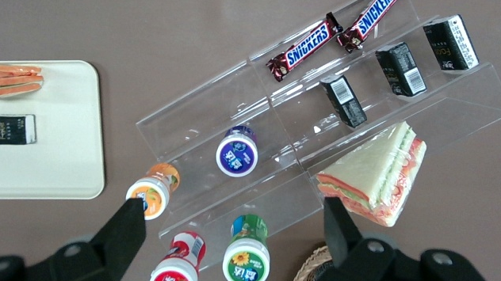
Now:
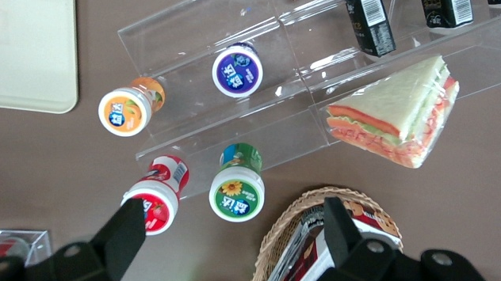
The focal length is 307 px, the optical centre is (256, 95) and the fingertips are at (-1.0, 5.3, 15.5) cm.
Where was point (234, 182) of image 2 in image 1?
[242, 253]
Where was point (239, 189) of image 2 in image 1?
[246, 259]
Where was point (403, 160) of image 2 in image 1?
[379, 220]
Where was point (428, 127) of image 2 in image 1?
[396, 188]
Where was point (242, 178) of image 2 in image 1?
[248, 249]
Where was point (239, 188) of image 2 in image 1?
[247, 258]
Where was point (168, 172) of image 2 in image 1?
[187, 249]
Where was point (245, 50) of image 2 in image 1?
[241, 137]
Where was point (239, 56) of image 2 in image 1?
[237, 143]
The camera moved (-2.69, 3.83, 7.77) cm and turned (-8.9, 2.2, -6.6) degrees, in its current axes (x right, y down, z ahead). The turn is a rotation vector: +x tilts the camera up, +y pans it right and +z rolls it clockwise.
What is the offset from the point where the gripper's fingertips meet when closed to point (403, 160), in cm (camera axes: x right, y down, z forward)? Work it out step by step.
In image 1: (379, 220)
Lens distortion: small
Without the rotation = (379, 220) rotated by (8.9, -2.2, 6.6) degrees = (348, 178)
Parallax in x = 348 - 403 = -55 px
Pixels from centre = 348 - 256 = 92 px
Depth = (focal length * move right - pixels from centre * move ahead) / parallax = (307 * (-2.69) - 92 * 7.77) / (-55) = (-825.83 - 714.84) / (-55) = -1540.67 / (-55) = 28.0 cm
Right of the camera ~ 13.6 cm
Down from the camera ~ 6.0 cm
Offset = (right, down, depth) - fingertips = (13.6, 6.0, 28.0) - (-1.0, 5.3, 15.5) = (14.6, 0.7, 12.5) cm
If I closed now, would that point be between the fingertips? no
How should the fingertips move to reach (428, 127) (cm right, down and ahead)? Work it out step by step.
In image 1: (396, 188)
Lens distortion: small
Without the rotation = (396, 188) rotated by (8.9, -2.2, 6.6) degrees = (369, 151)
Parallax in x = 369 - 428 = -59 px
Pixels from centre = 369 - 256 = 113 px
Depth = (focal length * move right - pixels from centre * move ahead) / parallax = (307 * (-2.69) - 113 * 7.77) / (-59) = (-825.83 - 878.01) / (-59) = -1703.84 / (-59) = 28.9 cm
Right of the camera ~ 16.4 cm
Down from the camera ~ 3.0 cm
Offset = (right, down, depth) - fingertips = (16.4, 3.0, 28.9) - (-1.0, 5.3, 15.5) = (17.4, -2.3, 13.4) cm
If I closed now, would that point be between the fingertips? no
